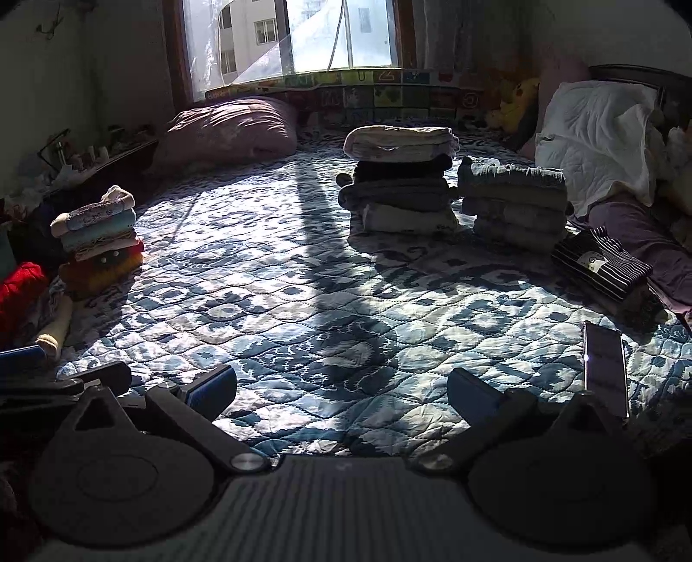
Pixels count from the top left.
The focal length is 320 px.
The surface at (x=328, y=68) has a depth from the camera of 5 ft.
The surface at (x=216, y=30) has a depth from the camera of 5 ft.
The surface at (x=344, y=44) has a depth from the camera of 5 ft.
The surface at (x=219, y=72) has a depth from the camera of 5 ft.
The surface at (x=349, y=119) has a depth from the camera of 6 ft.
